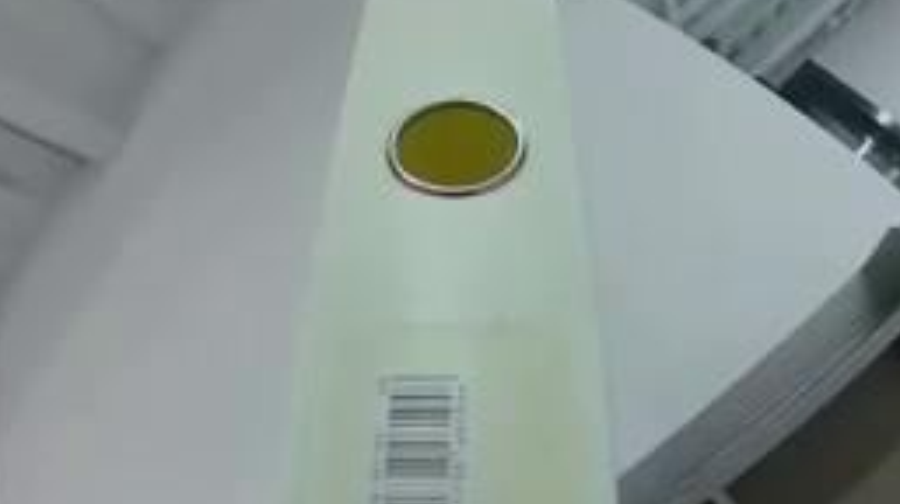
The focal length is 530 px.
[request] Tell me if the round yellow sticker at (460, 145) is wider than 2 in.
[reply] No
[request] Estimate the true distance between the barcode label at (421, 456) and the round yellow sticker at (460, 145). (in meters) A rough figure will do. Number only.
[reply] 0.06
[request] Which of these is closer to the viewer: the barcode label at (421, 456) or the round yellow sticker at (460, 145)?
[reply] barcode label
